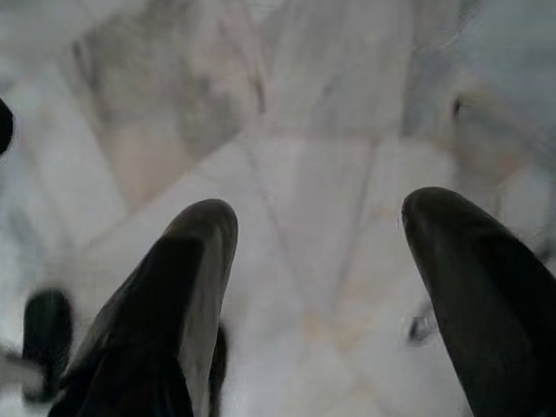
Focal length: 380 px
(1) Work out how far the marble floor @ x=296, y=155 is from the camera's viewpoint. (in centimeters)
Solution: 65.0 cm.
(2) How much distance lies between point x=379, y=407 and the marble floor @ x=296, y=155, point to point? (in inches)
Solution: 17.8 in.
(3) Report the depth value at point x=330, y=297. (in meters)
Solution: 0.643 m.
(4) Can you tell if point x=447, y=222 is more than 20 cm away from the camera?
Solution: Nope.
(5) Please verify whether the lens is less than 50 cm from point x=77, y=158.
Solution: Nope.
